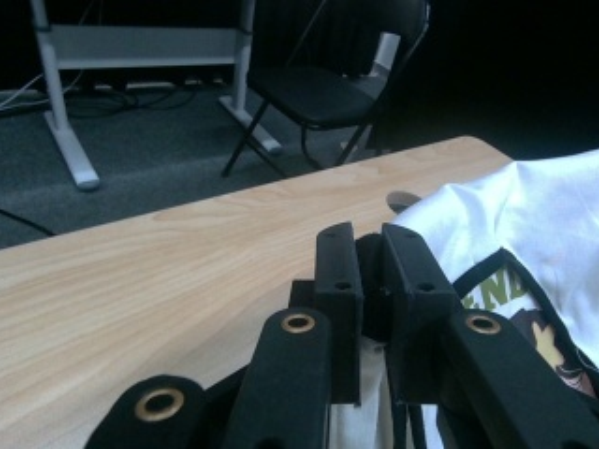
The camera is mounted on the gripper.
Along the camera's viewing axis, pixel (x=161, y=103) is 197.8 centimetres out.
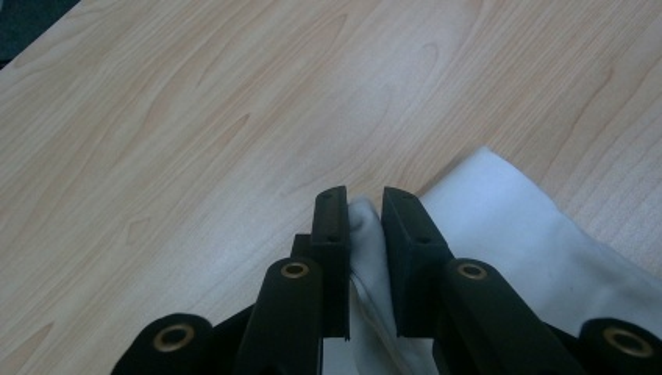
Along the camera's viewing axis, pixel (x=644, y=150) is 18.6 centimetres out.
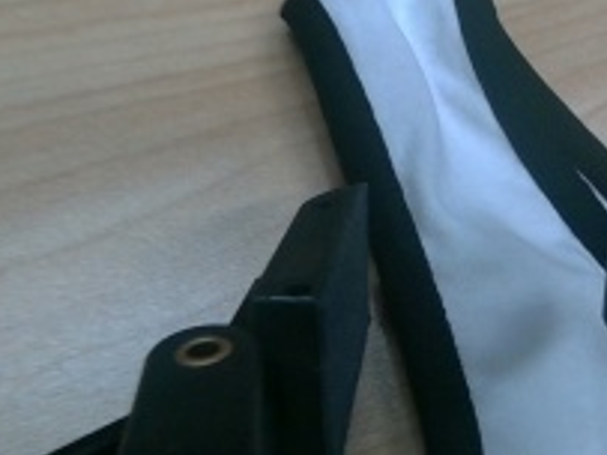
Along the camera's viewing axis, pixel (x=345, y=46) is 13.6 centimetres out.
